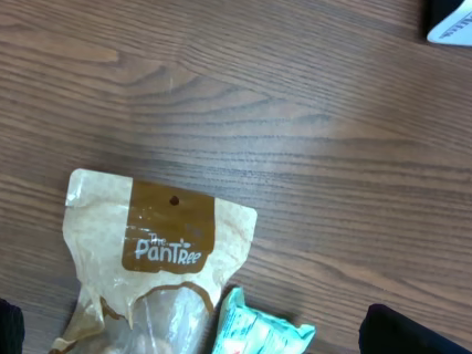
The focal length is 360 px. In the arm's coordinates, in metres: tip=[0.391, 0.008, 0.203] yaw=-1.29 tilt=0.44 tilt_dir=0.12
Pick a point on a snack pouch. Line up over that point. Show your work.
Snack pouch: pixel (158, 238)
Spot straight below the gripper: (169, 237)
Offset right in the image ≈ -0.009 m
Offset up in the image ≈ -0.001 m
Image right, in the arm's axes = (cos(yaw), sin(yaw)) = (cos(-1.29), sin(-1.29)) = (0.277, -0.961)
Image up, in the arm's axes = (-sin(yaw), cos(yaw)) = (0.961, 0.277)
Move = offset right × image right + offset up × image up = -0.009 × (0.277, -0.961) + (-0.001) × (0.961, 0.277) = (-0.003, 0.008) m
Target = tip + move = (0.391, 0.008) + (-0.003, 0.008) = (0.388, 0.016) m
Distance to move = √((-0.003)² + 0.008²) = 0.009 m
Lined up before moving (within 0.02 m)? 0.009 < 0.02, so yes
